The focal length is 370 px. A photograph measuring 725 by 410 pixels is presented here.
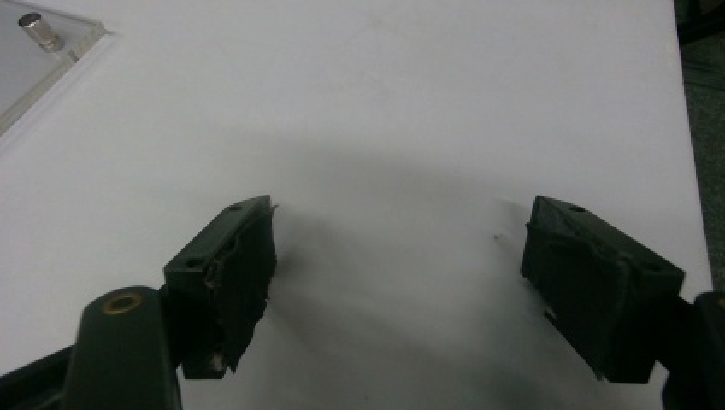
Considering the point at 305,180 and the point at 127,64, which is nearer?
the point at 305,180

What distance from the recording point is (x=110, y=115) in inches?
5.49

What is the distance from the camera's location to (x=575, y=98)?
0.468 ft

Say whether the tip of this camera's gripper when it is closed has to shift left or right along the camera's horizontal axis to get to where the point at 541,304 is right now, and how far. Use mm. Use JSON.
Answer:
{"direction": "right", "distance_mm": 44}

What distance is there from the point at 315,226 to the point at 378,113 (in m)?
0.051

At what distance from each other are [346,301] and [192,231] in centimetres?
5.4

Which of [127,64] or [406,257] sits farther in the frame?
[127,64]

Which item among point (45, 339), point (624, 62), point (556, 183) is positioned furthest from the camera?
point (624, 62)

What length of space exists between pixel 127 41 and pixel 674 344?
0.202 meters

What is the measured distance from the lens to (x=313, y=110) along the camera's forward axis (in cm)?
14.1

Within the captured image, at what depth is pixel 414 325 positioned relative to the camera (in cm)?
10.6

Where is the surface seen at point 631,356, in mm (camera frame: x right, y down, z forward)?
(48, 27, 66)

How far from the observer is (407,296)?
109 mm

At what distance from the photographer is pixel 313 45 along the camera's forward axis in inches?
6.13

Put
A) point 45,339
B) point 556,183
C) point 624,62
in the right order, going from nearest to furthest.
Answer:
point 45,339
point 556,183
point 624,62

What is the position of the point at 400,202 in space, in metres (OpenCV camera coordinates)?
(0.013, -0.001, 0.124)

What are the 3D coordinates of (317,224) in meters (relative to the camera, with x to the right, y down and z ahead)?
(-0.014, 0.006, 0.119)

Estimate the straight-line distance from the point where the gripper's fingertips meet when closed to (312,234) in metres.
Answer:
0.025

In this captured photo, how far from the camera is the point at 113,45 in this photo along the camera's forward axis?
0.156 meters

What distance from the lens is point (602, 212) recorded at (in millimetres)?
123

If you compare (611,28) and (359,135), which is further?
(611,28)

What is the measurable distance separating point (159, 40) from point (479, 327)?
0.168m

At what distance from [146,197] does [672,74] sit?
20.8cm

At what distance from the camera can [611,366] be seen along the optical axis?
0.219 feet

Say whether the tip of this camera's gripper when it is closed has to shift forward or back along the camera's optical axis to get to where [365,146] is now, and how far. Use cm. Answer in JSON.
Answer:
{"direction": "forward", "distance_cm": 2.1}

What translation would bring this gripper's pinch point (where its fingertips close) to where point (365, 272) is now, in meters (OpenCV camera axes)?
(-0.008, 0.012, 0.000)
